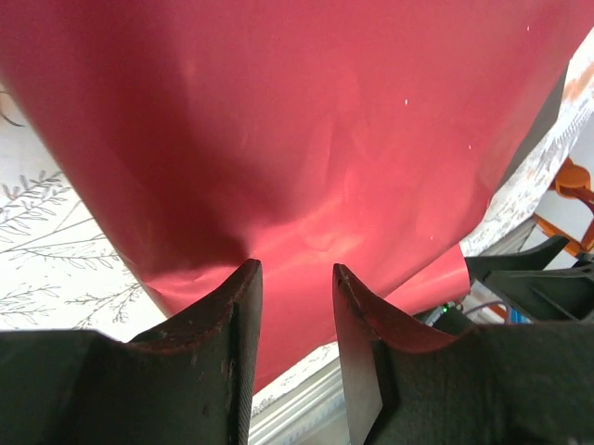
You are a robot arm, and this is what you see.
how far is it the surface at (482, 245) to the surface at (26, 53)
57.1 cm

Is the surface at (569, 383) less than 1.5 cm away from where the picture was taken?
No

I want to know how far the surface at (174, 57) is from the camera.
10.9 cm

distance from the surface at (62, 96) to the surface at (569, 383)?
12.1 cm

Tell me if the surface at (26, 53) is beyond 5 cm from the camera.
Yes

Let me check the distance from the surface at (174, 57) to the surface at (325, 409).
50.4 cm

